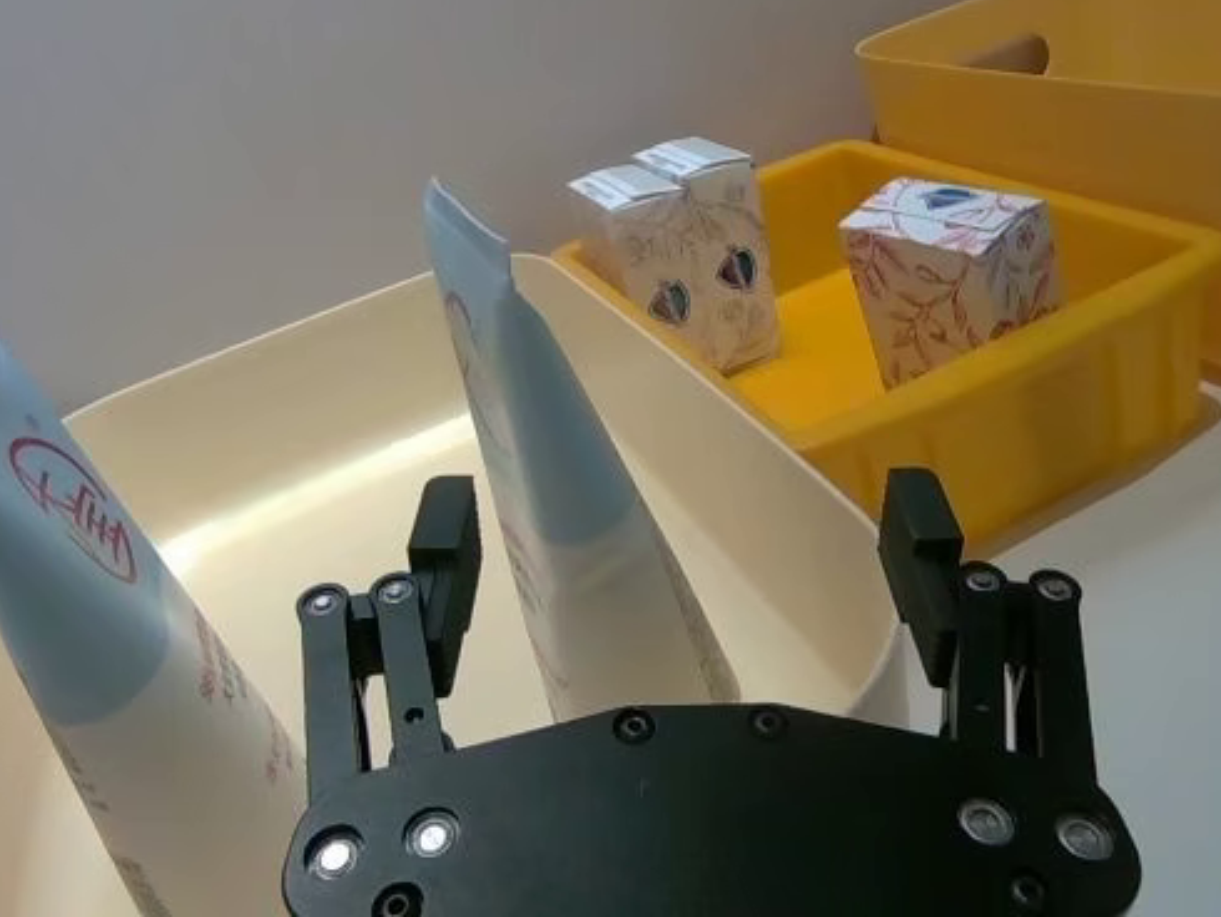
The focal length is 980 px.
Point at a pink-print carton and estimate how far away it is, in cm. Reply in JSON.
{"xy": [953, 262], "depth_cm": 30.4}
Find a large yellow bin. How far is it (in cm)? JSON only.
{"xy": [1184, 113], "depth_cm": 33.0}
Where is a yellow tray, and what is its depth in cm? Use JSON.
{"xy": [1040, 412], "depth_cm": 31.2}
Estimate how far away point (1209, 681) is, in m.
0.263
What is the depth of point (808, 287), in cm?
53.3
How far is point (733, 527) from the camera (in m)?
0.320
